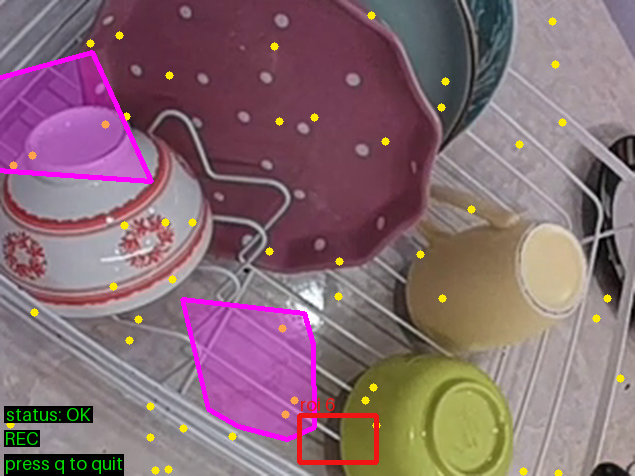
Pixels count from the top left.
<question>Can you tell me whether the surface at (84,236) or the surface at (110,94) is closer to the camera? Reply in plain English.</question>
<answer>Weighing the surface at (84,236) against the surface at (110,94) for camera distance, the nearer is the surface at (84,236).</answer>
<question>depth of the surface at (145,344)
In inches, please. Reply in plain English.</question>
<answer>Along the camera's viewing axis, the surface at (145,344) is 15.8 inches out.</answer>
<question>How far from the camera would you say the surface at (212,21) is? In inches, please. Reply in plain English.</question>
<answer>Relative to the camera, the surface at (212,21) sits at a depth of 13.0 inches.</answer>
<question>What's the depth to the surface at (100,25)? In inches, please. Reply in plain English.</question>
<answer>Measured from the camera, the surface at (100,25) is 13.3 inches away.</answer>
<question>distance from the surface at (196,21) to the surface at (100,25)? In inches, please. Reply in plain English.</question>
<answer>The distance of the surface at (196,21) from the surface at (100,25) is about 2.0 inches.</answer>
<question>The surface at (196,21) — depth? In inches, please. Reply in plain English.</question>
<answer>The image puts the surface at (196,21) at a depth of 13.2 inches.</answer>
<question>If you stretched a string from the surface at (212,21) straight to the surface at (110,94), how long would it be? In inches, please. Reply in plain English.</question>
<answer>A straight line from the surface at (212,21) to the surface at (110,94) would be 3.2 inches long.</answer>
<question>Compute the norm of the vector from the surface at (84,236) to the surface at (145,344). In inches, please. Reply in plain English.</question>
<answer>The surface at (84,236) and the surface at (145,344) sit about 4.9 inches from each other.</answer>
